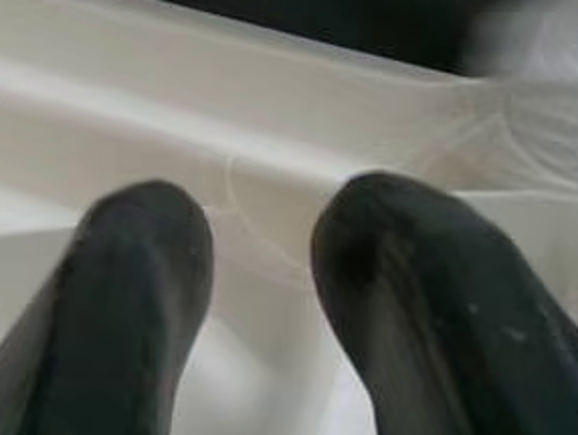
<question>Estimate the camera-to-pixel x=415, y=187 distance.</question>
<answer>about 9.1 cm</answer>
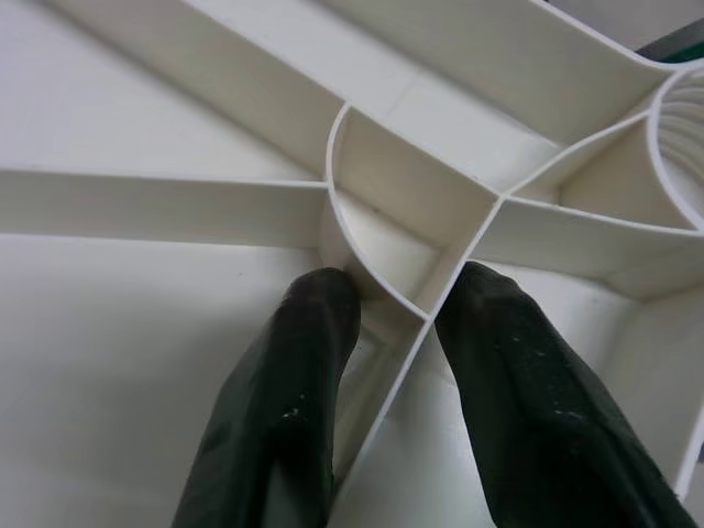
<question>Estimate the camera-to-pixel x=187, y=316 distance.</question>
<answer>about 11.1 cm</answer>
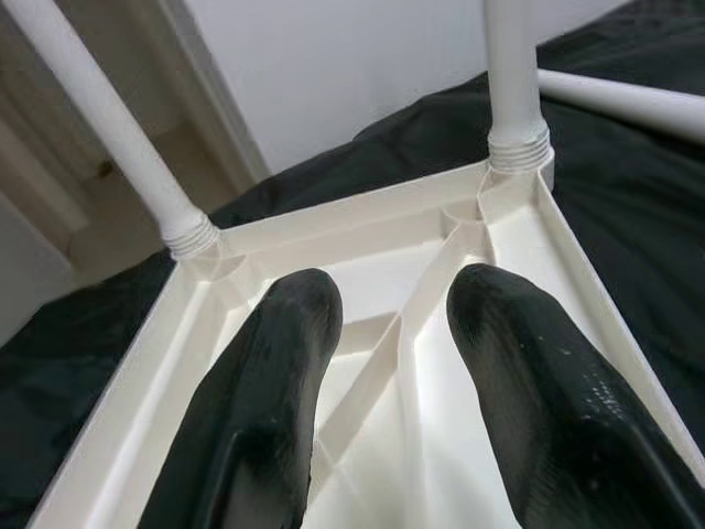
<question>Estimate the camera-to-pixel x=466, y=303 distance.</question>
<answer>about 9.0 cm</answer>
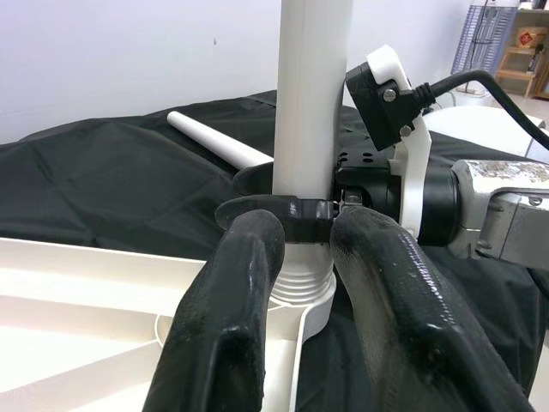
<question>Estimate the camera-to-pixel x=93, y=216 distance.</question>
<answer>about 35.6 cm</answer>
